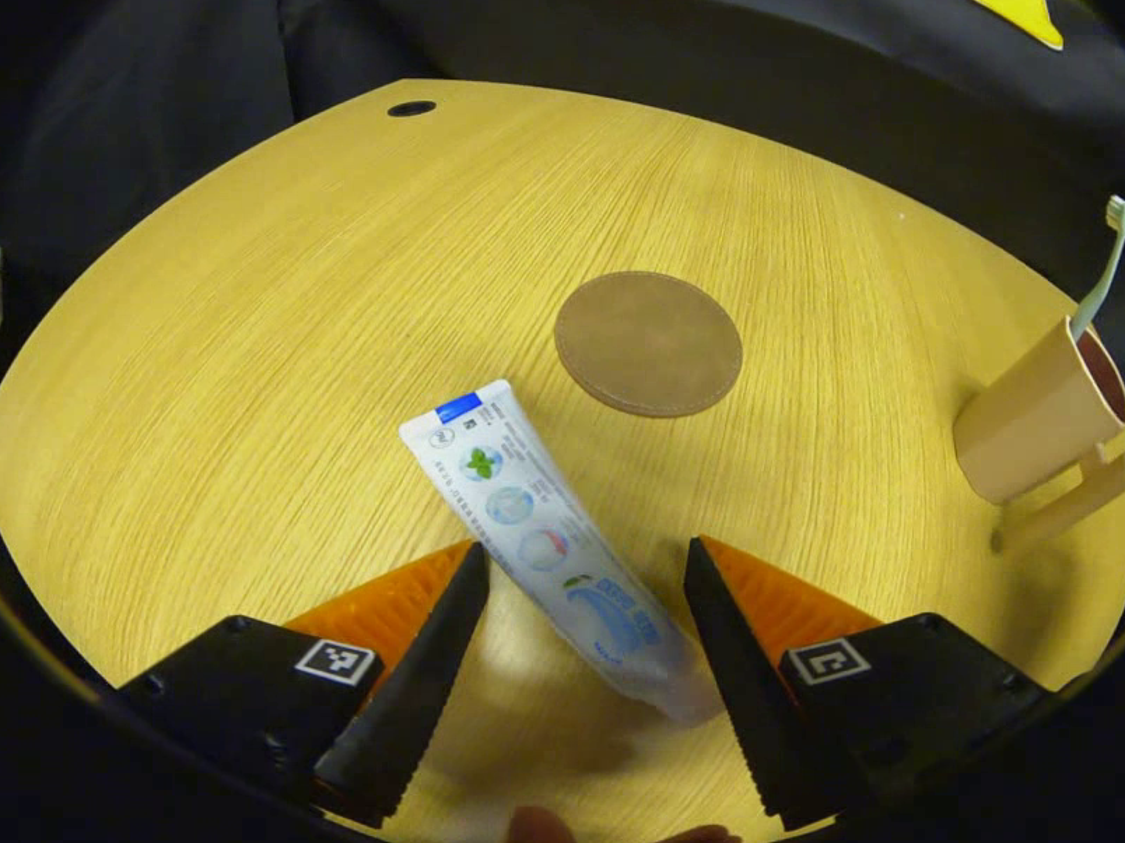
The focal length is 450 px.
Q1. The white printed toothpaste tube won't move. To reach it, does the round brown coaster @ column 647, row 333 go up or down in the image?
A1. down

Q2. If the gripper picked up the white printed toothpaste tube, would it bring it closer to the camera or farther from the camera to place it at the round brown coaster @ column 647, row 333?
A2. farther

Q3. Is the round brown coaster @ column 647, row 333 narrow enough for fingers limited to a 180 mm opening?
A3. Yes.

